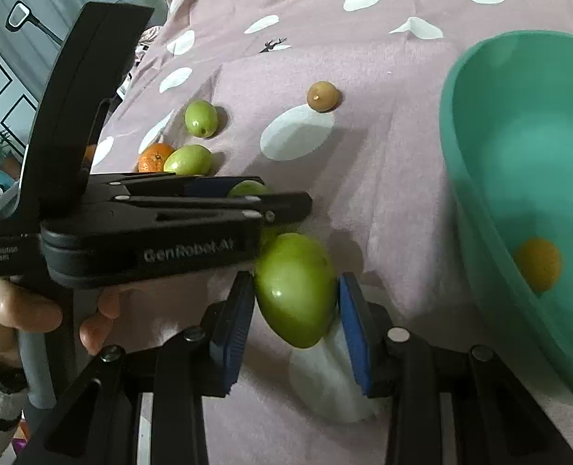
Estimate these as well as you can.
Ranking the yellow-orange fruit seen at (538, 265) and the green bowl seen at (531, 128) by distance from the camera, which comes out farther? The green bowl
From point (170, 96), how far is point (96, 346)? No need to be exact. Approximately 393 mm
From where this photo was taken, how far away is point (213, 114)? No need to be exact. Approximately 273 mm
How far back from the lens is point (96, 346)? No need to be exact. Approximately 115 mm
